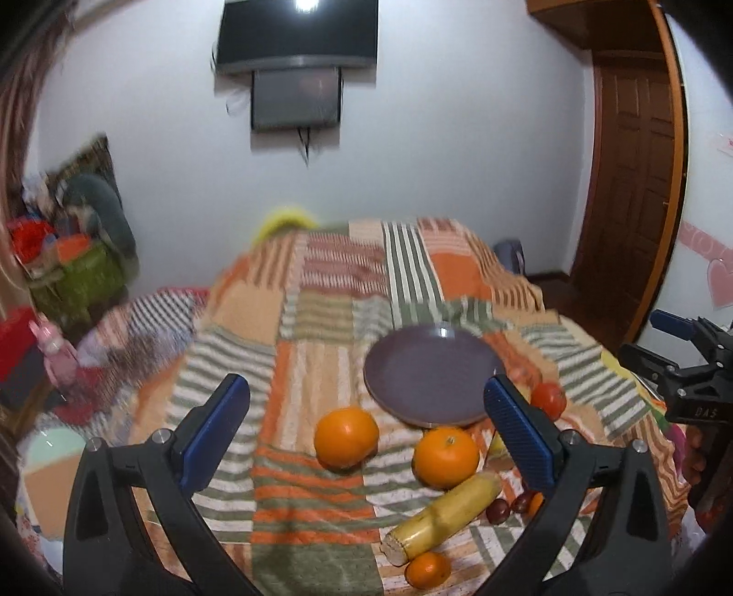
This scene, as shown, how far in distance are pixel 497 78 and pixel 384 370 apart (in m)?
1.725

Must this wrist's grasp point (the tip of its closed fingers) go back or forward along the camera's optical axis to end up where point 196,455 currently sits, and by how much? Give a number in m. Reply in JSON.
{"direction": "back", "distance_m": 0.069}

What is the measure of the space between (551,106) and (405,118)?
1.143m

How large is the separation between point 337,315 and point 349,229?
283 mm

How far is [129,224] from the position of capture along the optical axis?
3.398 feet

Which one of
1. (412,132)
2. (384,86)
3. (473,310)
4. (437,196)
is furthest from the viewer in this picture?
(437,196)

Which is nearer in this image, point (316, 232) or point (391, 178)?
point (316, 232)

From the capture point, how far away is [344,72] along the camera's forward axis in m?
1.004

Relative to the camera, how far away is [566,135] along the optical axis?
1403mm

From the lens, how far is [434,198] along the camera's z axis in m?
1.433

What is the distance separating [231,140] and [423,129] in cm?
93.6

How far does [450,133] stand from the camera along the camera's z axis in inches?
49.86

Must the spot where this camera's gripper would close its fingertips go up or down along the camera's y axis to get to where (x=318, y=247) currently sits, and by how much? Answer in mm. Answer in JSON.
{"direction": "up", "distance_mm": 137}

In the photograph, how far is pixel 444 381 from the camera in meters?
0.348

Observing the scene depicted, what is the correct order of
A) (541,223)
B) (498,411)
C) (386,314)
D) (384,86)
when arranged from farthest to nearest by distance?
(541,223), (384,86), (386,314), (498,411)

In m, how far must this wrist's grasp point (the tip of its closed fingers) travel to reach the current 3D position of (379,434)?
0.163

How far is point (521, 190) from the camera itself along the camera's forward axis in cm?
154.2

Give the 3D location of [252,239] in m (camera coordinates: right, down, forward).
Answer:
(-0.569, -0.280, 1.292)

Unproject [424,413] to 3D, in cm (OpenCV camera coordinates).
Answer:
(6.6, 13.4, 29.8)

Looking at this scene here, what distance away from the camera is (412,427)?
0.937ft

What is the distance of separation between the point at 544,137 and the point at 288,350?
1.983 m

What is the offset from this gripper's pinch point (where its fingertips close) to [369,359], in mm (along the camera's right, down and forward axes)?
(4, 51, 245)

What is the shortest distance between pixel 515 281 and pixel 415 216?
0.933 meters

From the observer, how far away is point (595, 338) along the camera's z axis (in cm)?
138.3

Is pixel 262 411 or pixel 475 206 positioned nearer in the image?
pixel 262 411

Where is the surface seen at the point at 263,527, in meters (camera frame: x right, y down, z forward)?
(-0.091, 0.202, 0.172)

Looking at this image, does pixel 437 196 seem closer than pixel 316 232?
No
